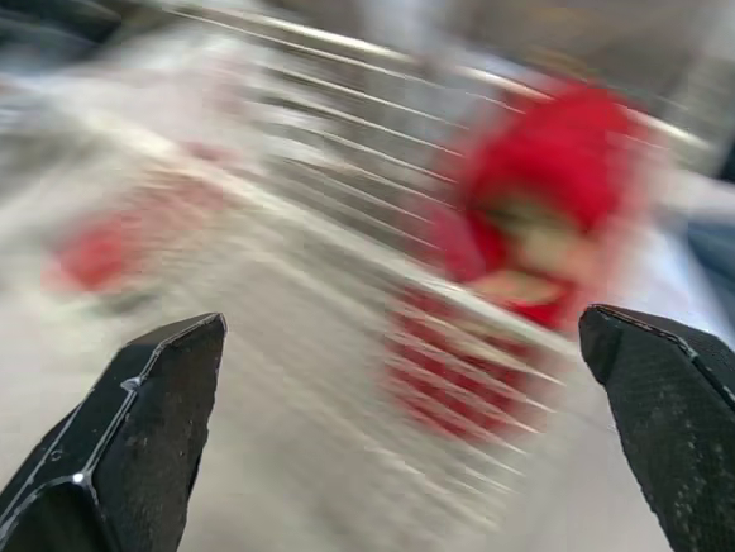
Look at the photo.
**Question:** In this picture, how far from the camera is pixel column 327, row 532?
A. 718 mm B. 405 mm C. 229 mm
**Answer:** C. 229 mm

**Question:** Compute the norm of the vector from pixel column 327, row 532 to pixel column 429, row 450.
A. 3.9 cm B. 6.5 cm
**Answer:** B. 6.5 cm

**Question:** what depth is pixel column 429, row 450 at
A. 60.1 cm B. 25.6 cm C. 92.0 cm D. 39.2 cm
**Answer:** B. 25.6 cm

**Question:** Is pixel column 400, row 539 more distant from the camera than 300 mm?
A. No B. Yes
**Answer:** A. No

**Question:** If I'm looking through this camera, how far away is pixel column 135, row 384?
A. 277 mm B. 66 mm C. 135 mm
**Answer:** B. 66 mm

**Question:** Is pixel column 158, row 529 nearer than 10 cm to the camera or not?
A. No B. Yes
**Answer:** B. Yes

